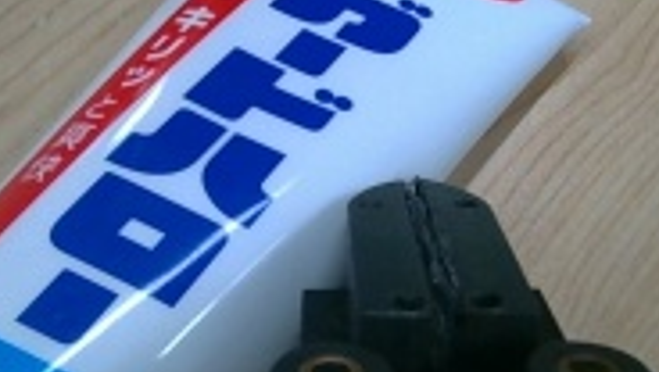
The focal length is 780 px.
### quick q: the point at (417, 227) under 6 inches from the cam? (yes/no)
yes

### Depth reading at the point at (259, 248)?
3.7 inches

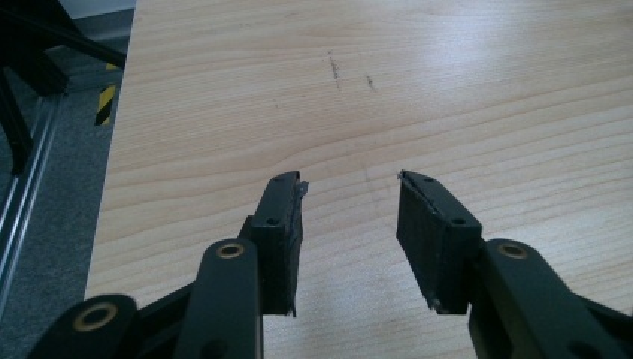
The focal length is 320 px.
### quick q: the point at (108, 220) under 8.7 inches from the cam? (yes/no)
yes

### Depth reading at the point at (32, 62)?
40.3 inches

